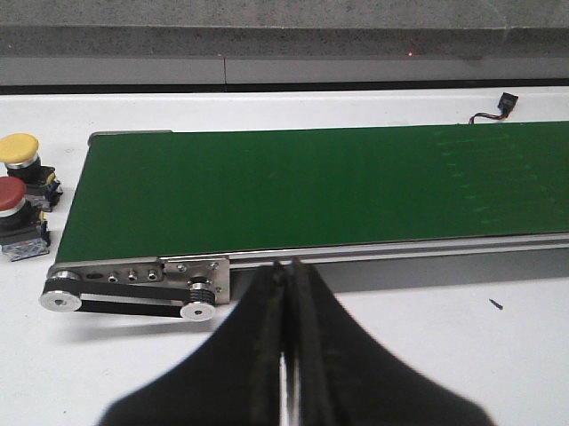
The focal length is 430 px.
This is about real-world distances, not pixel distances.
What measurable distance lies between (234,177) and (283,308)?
30.5 cm

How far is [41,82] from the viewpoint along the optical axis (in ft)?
1.889

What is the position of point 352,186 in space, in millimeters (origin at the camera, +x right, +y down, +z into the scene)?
(61, -6, 395)

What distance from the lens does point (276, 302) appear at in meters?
0.093

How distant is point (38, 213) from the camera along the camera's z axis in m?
0.397

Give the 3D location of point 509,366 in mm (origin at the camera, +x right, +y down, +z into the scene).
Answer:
(184, 142, 360)

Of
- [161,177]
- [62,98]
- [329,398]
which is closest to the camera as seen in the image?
[329,398]

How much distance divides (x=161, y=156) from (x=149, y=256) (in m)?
0.115

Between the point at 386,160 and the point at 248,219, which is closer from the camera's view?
the point at 248,219

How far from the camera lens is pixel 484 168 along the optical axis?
42.1 cm

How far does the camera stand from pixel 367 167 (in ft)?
1.357

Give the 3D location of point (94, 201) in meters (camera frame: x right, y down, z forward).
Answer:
(-0.160, 0.006, 0.369)

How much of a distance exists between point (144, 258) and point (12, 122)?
0.336 metres

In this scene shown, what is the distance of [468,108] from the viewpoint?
61.2cm

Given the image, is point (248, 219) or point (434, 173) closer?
point (248, 219)

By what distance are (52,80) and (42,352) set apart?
1.228 feet

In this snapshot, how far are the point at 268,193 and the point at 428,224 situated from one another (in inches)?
5.46

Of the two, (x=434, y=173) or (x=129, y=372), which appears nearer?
(x=129, y=372)

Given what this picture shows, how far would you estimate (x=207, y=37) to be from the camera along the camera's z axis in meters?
0.543

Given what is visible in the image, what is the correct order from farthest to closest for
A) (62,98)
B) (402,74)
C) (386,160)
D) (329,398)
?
1. (402,74)
2. (62,98)
3. (386,160)
4. (329,398)

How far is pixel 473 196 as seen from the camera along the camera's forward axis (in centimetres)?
39.4

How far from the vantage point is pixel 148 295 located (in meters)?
0.327

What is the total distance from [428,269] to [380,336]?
0.090 m
